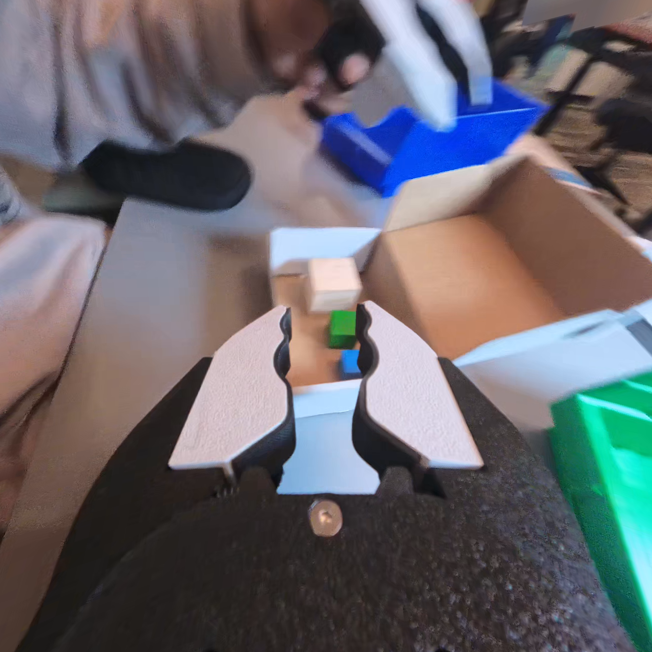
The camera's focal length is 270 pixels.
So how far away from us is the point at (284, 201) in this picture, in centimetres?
35.9cm.

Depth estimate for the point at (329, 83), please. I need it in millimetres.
Roughly 202mm.

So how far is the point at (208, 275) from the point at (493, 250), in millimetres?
Approximately 265mm.

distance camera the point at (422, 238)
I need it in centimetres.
25.3cm.

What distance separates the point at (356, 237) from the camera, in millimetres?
About 264mm from the camera.

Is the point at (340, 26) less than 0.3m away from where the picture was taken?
Yes

